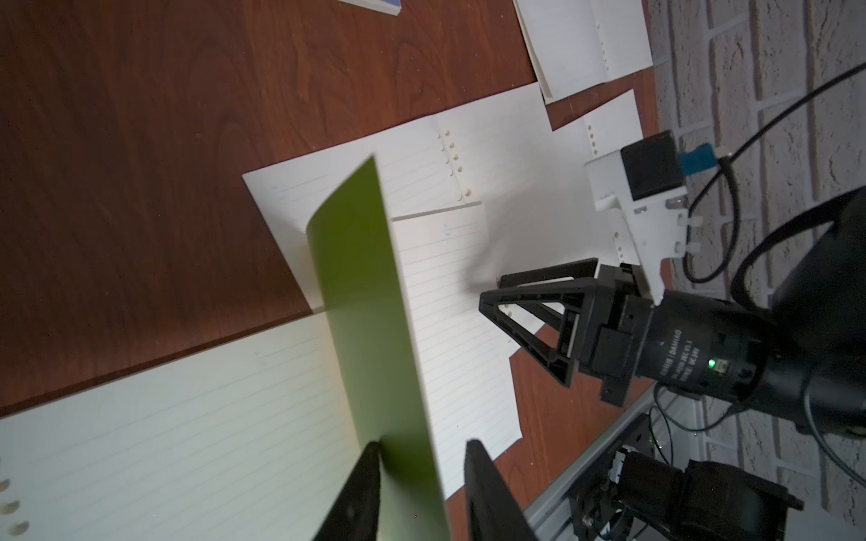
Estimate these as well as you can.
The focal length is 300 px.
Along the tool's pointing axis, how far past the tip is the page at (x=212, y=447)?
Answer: 44 mm from the fingertips.
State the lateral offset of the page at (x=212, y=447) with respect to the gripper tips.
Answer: 116 mm left, more or less.
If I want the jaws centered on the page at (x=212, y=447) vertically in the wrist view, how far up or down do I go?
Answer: Approximately 63 mm down.
